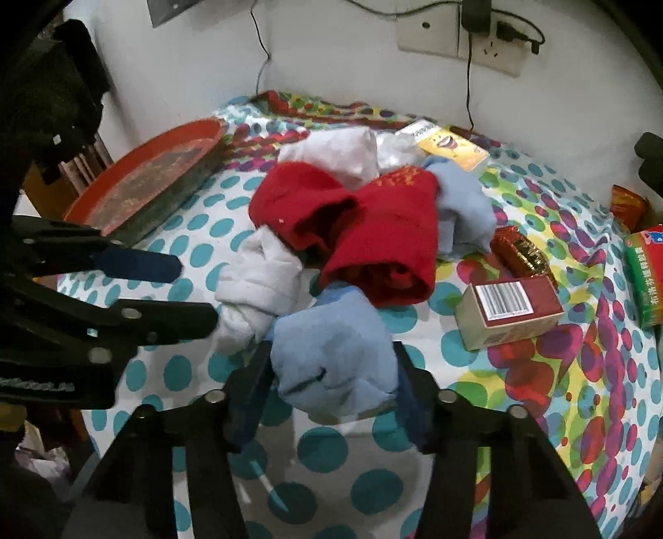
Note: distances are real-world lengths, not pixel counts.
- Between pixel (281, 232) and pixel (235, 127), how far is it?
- about 328 mm
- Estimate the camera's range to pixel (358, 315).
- about 106 mm
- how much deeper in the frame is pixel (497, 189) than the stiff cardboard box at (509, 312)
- about 103 mm
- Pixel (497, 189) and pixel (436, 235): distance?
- about 156 mm
